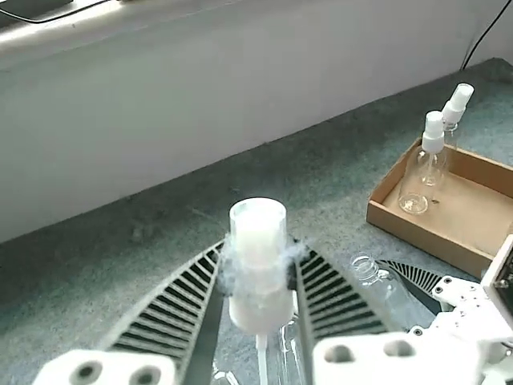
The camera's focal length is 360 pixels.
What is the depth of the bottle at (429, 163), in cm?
47.0
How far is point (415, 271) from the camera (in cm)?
29.2
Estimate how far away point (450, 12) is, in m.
0.60
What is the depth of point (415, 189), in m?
0.47
